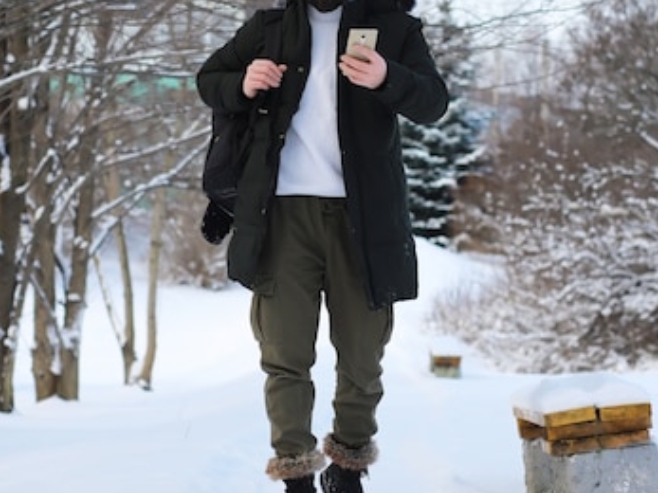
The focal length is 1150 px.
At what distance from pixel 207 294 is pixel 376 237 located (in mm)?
32176

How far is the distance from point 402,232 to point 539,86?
2435 cm

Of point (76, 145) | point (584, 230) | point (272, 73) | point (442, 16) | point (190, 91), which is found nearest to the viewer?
point (272, 73)

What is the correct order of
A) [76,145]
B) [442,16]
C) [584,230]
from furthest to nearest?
[584,230] → [76,145] → [442,16]

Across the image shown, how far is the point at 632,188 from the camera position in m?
20.8

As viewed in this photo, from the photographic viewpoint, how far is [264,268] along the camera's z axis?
3.33 metres

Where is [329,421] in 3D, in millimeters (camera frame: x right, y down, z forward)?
(-2, 1190, 7886)

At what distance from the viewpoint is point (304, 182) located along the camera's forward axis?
10.9ft

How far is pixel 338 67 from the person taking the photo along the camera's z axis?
329cm

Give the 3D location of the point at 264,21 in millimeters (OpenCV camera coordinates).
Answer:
(-194, -678, 3445)

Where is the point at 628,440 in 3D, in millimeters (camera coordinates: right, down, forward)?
(832, 539, 3277)

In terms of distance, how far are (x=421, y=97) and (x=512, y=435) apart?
3.13 meters

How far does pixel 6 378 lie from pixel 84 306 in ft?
8.28

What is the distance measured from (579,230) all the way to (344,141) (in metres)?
18.1

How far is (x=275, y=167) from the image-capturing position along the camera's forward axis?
3.29 metres

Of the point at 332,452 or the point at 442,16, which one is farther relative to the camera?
the point at 442,16

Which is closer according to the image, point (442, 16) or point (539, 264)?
point (442, 16)

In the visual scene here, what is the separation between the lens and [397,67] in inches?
124

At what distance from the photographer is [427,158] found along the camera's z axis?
1360 inches

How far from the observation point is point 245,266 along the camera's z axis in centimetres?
325

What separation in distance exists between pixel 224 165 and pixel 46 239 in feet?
28.8

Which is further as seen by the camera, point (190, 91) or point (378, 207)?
point (190, 91)

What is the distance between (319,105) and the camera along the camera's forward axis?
335cm
